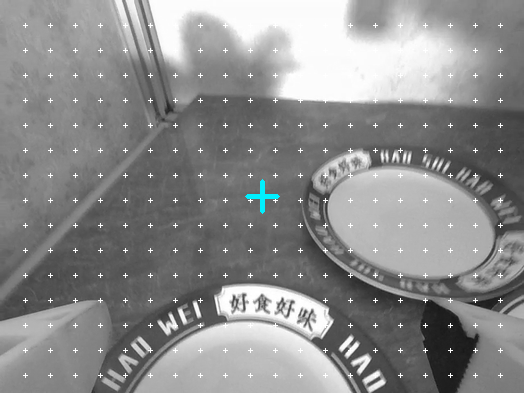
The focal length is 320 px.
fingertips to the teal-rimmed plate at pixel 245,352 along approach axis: 0.068 metres
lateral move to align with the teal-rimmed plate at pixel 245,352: 0.010 metres left
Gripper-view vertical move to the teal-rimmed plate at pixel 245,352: down
